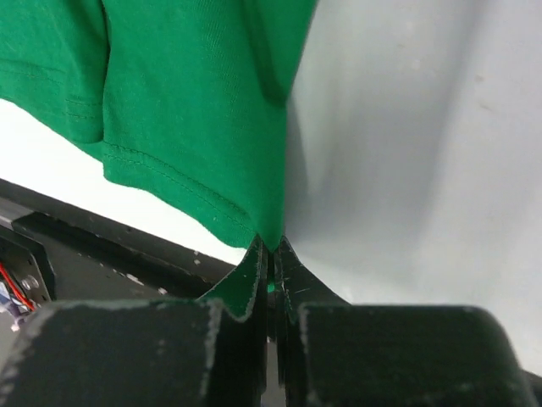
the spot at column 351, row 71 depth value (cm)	11.1
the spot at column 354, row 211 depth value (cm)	13.1
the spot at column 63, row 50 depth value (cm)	15.5
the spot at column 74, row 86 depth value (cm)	16.1
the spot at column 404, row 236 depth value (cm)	12.5
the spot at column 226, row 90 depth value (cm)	12.1
